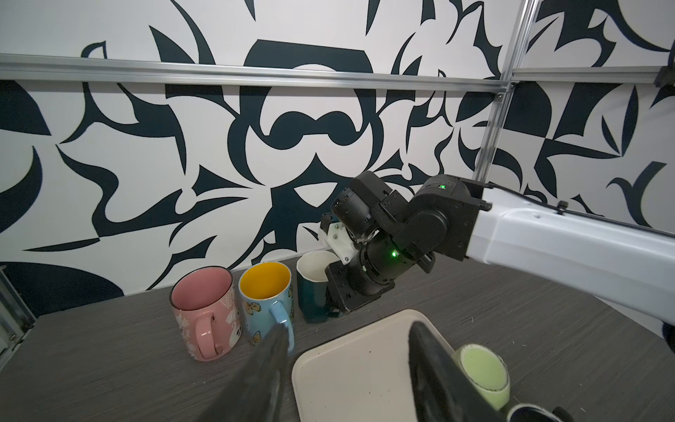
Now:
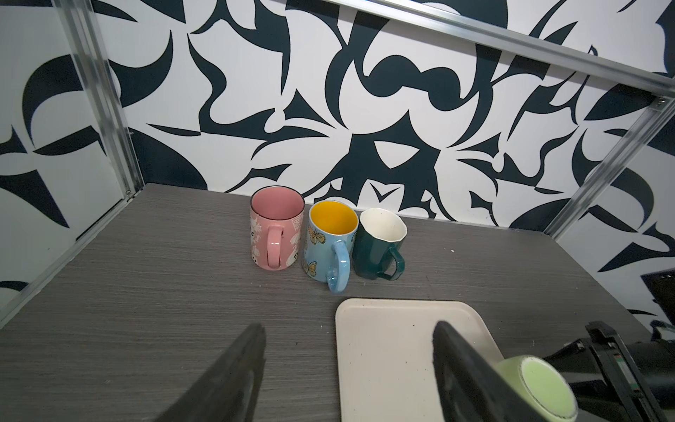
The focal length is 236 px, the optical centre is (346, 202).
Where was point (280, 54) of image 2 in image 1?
[172, 138]
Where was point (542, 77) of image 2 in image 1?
[413, 99]
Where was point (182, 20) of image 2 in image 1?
[47, 133]
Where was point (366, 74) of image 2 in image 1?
[266, 133]
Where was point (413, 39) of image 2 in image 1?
[299, 96]
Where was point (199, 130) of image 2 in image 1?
[97, 236]
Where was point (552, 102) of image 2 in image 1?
[428, 116]
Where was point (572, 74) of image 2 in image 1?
[434, 92]
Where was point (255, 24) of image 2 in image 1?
[136, 118]
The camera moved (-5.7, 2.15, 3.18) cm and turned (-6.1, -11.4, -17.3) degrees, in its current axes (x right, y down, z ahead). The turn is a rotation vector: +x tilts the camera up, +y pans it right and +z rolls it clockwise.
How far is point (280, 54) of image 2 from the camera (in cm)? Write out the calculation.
Same point in image 1: (172, 138)
Lens distortion: small, but non-square pixels can throw off triangulation
Estimated depth ≈ 45.5 cm
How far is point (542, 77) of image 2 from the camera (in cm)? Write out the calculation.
Same point in image 1: (413, 99)
Lens distortion: small, but non-square pixels can throw off triangulation
Estimated depth ≈ 52.5 cm
